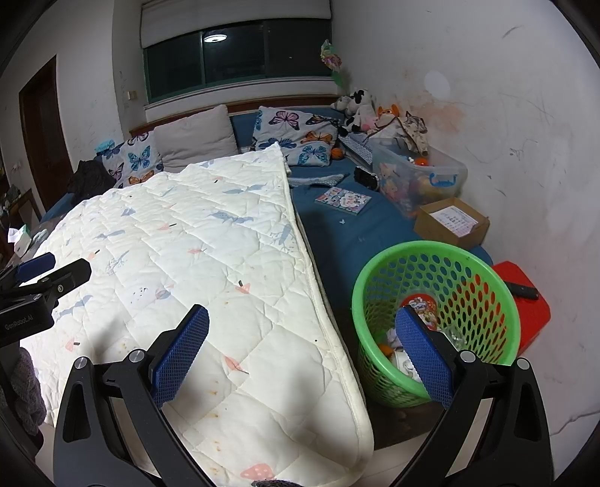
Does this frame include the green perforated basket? yes
